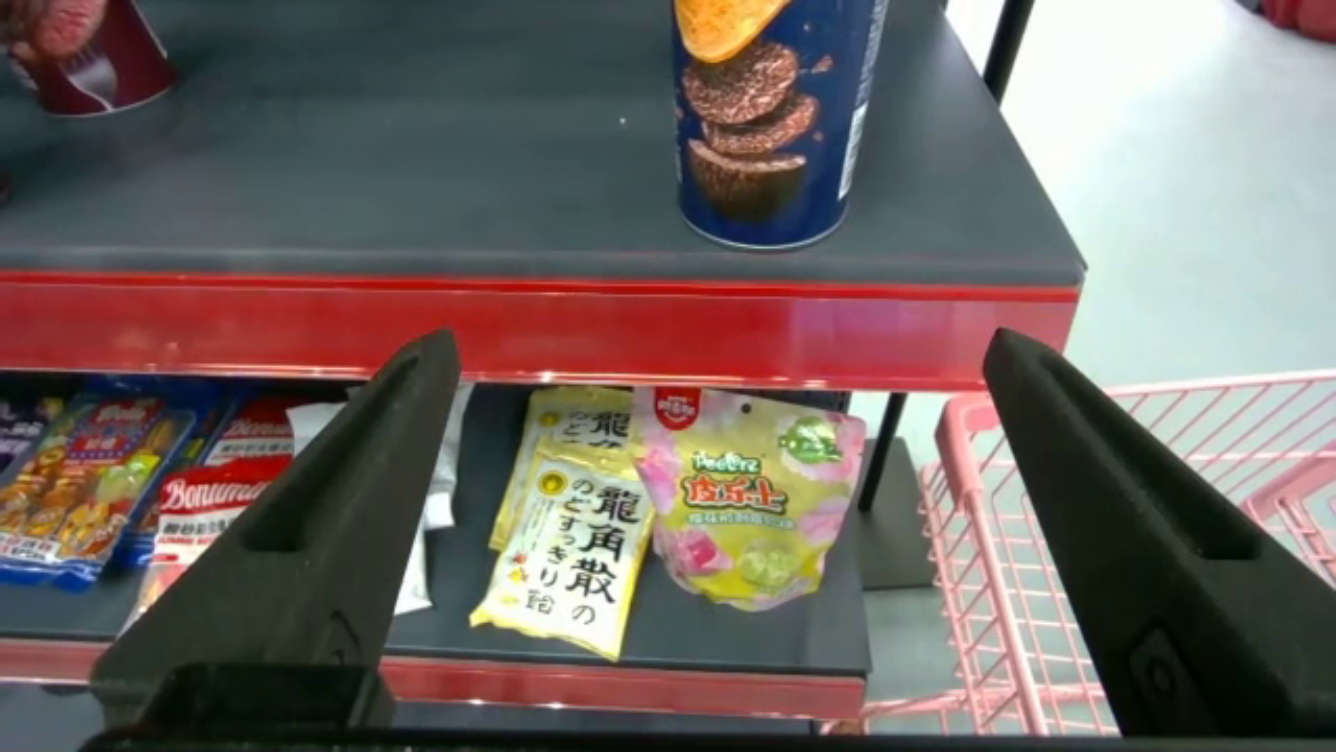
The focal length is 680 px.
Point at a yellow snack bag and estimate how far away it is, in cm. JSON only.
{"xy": [568, 562], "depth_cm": 62.7}
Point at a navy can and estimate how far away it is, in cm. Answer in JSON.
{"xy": [773, 55], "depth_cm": 20.6}
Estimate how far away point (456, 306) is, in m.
0.256
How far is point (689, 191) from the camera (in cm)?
25.4
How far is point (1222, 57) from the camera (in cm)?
215.2
